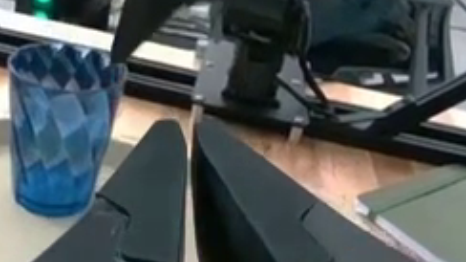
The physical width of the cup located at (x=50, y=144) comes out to 0.07 meters.
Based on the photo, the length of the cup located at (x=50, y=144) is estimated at 0.13 meters.
